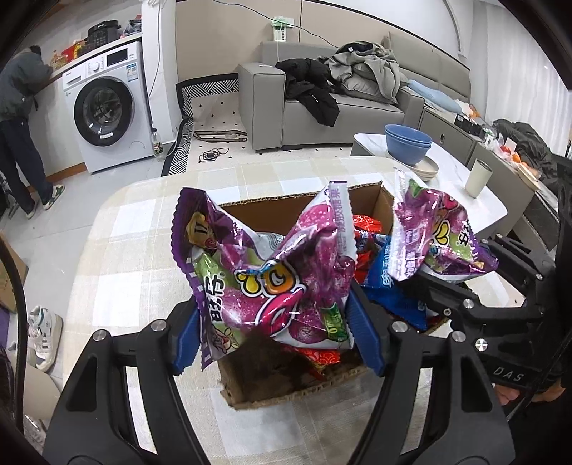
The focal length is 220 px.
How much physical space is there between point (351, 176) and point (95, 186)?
6.369 ft

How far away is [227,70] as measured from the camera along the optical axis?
60.62 inches

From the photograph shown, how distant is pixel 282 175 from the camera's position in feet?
1.651

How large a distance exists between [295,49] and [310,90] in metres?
0.726

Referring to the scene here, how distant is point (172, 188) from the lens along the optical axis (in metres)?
0.458

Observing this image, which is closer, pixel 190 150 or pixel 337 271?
pixel 337 271

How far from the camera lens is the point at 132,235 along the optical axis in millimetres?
362

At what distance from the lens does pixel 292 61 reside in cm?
132.3

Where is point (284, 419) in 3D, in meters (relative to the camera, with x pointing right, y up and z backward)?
(0.006, -0.226, -0.191)

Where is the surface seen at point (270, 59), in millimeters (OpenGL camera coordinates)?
(-75, 1463, -1523)

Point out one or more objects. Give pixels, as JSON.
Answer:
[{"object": "box", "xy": [304, 390]}]

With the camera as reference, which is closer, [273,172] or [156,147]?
[273,172]

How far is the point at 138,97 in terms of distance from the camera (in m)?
1.162

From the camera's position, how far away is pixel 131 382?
195mm

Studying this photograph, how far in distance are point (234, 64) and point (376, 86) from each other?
1.285m

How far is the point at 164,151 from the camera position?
1578mm

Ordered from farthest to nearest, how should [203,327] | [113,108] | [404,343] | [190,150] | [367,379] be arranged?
[190,150]
[113,108]
[367,379]
[203,327]
[404,343]

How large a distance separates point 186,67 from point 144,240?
6.064 feet
